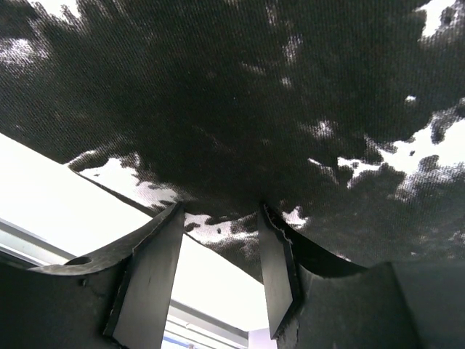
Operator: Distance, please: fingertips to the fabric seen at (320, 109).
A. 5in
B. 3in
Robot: B
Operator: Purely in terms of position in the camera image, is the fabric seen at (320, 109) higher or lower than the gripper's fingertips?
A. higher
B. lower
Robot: A
